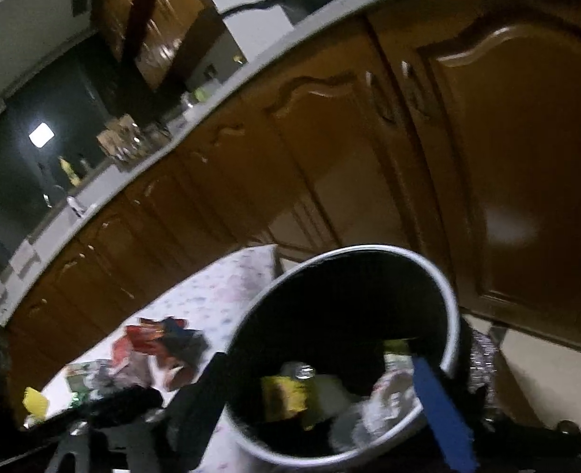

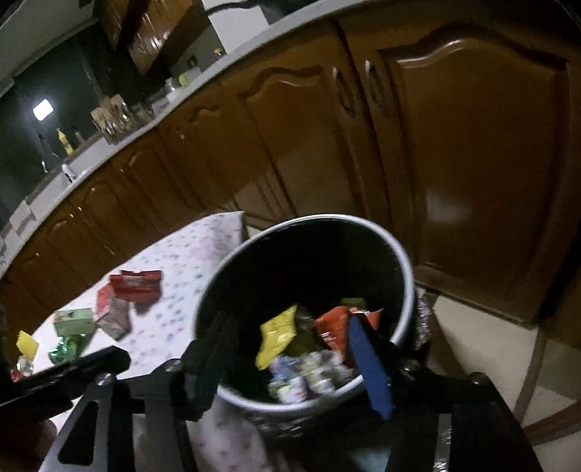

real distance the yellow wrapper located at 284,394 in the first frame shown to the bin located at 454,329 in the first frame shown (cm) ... 16.3
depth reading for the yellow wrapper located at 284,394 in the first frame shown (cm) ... 23.6
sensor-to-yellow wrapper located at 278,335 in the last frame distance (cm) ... 23.2
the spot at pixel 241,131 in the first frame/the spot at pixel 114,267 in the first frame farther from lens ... spot at pixel 114,267 in the first frame
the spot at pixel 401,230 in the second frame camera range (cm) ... 60.0
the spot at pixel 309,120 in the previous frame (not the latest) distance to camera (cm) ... 63.6
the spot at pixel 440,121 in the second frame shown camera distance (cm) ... 34.5
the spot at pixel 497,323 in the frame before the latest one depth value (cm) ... 58.4
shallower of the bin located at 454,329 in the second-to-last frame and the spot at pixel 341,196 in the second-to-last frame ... bin located at 454,329 in the second-to-last frame
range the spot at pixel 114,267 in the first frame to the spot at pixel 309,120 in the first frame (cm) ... 132.6
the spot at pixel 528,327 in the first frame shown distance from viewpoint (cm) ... 48.9
